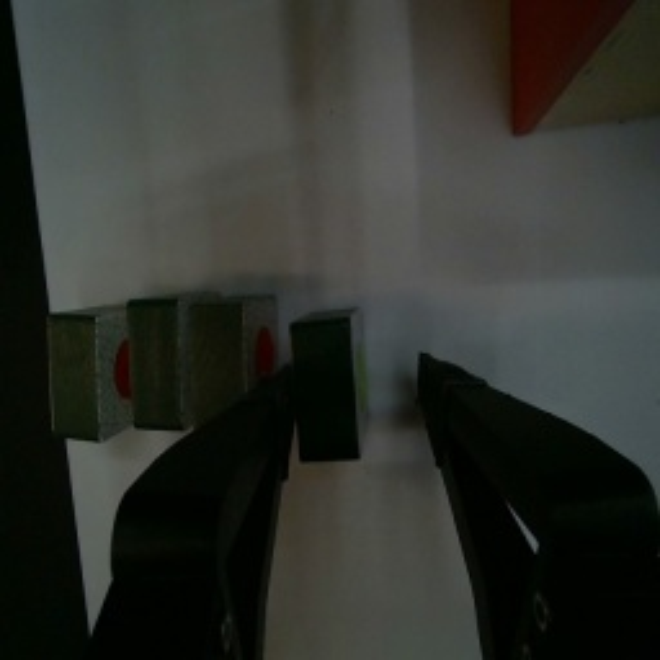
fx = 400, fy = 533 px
Checking the point at (104, 140) against the point at (586, 310), the one with less depth is the point at (586, 310).
The point at (290, 501) appears at a camera distance of 0.173 m.
From the point at (586, 310) to the point at (104, 140) it is 0.211 m.
The z-distance from the camera to the point at (101, 491) is 0.190 m.
The Euclidean distance from the point at (101, 491) to the point at (290, 501) measures 0.093 m.
